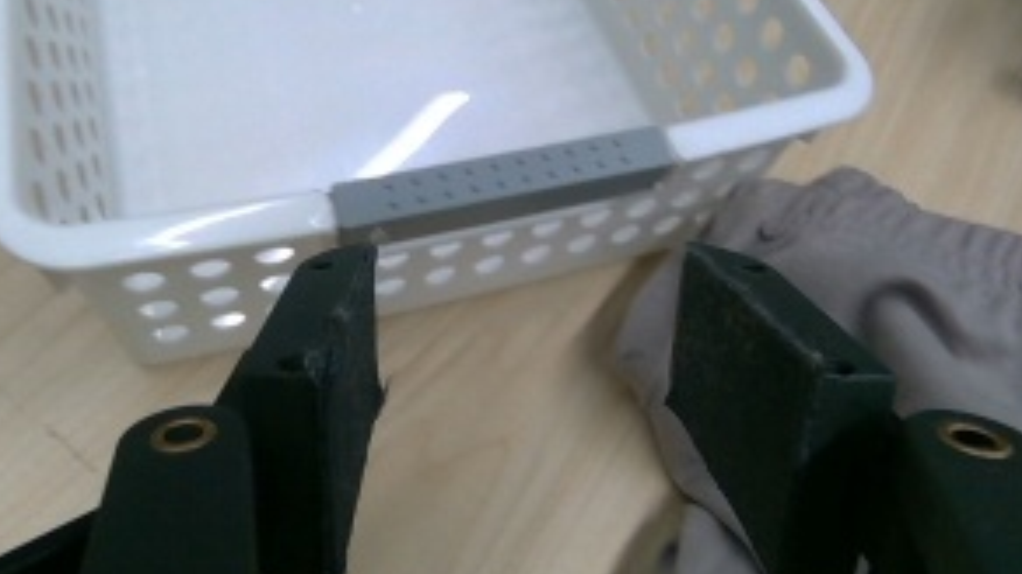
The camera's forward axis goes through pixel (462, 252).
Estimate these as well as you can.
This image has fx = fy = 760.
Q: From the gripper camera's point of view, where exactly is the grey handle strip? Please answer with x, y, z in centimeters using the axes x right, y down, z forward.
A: (0.3, -1.3, 16.3)
